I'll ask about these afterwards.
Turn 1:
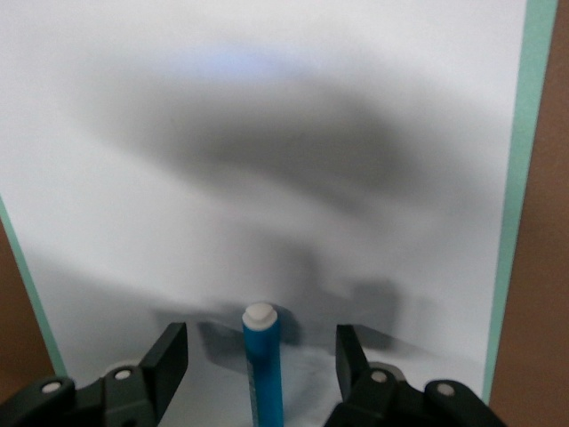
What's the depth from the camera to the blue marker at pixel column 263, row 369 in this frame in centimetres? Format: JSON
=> {"estimate_cm": 15.2}
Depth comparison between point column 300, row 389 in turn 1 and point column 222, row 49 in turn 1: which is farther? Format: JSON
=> {"estimate": "point column 300, row 389 in turn 1"}
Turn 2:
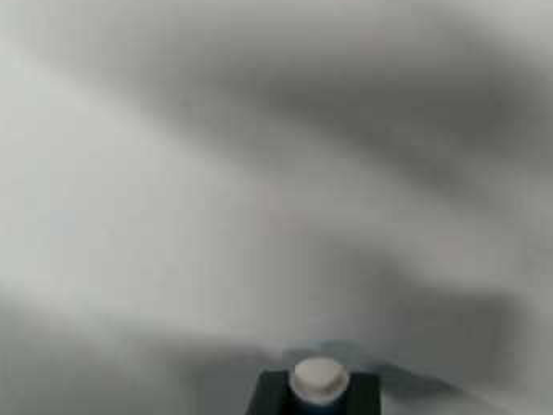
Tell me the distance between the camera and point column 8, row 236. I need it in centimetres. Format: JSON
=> {"estimate_cm": 18.6}
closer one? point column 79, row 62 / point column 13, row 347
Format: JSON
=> {"estimate": "point column 79, row 62"}
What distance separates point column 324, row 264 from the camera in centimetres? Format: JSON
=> {"estimate_cm": 16.8}
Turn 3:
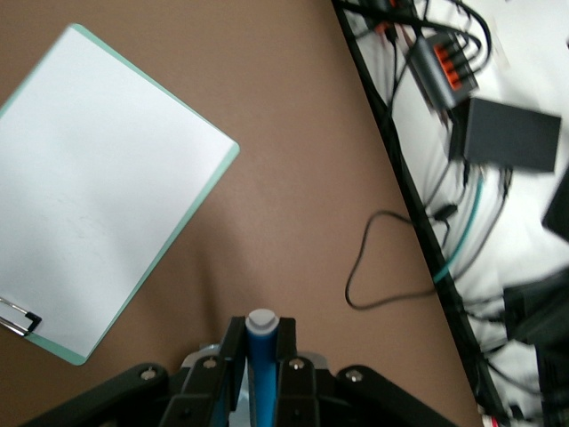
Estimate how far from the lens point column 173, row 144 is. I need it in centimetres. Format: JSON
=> {"estimate_cm": 39.4}
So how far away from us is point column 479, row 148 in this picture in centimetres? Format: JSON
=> {"estimate_cm": 45.2}
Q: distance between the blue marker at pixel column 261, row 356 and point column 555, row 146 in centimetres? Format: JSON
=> {"estimate_cm": 53.4}
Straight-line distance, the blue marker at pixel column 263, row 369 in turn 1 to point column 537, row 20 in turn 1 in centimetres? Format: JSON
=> {"estimate_cm": 16.6}
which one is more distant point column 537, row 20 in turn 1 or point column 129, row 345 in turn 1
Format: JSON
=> {"estimate": "point column 129, row 345 in turn 1"}
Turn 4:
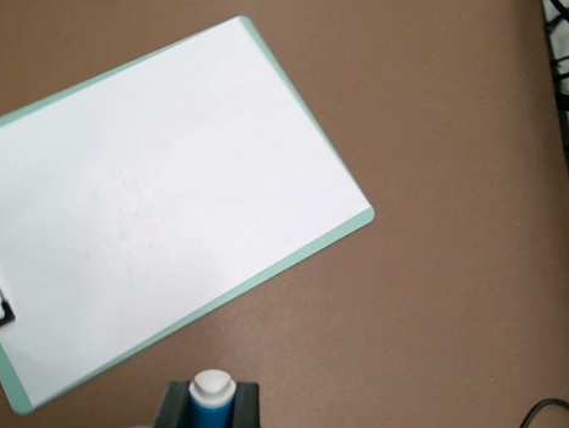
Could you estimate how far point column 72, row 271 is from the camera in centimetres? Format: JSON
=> {"estimate_cm": 34.5}
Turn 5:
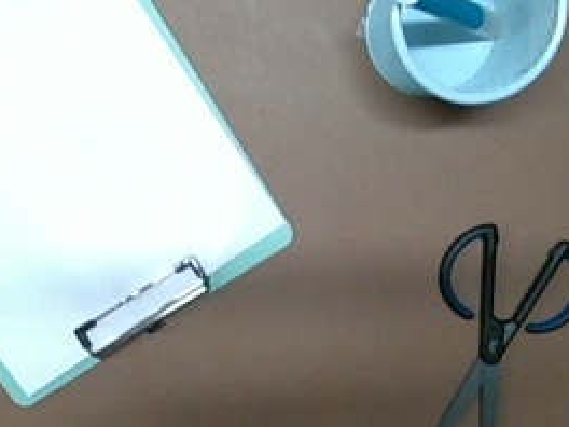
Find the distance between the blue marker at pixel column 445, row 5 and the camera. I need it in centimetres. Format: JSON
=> {"estimate_cm": 46.4}
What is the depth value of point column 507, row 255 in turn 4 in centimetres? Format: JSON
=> {"estimate_cm": 40.6}
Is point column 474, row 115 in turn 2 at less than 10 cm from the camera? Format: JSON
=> {"estimate": false}
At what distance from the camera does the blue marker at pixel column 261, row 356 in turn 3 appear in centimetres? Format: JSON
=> {"estimate_cm": 15.1}
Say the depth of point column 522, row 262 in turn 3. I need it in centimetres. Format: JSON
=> {"estimate_cm": 49.5}
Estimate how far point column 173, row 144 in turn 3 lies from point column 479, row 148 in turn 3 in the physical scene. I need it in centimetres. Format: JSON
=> {"estimate_cm": 39.0}
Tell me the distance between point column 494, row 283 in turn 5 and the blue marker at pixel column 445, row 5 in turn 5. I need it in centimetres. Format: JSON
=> {"estimate_cm": 18.8}
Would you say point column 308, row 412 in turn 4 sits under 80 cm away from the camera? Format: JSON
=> {"estimate": true}
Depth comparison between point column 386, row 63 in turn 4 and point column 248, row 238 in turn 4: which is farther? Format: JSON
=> {"estimate": "point column 386, row 63 in turn 4"}
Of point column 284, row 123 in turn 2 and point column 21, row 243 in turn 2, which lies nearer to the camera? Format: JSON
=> {"estimate": "point column 284, row 123 in turn 2"}
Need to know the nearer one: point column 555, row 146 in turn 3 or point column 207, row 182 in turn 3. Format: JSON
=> {"estimate": "point column 207, row 182 in turn 3"}
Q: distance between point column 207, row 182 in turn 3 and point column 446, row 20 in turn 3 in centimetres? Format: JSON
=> {"estimate_cm": 38.0}
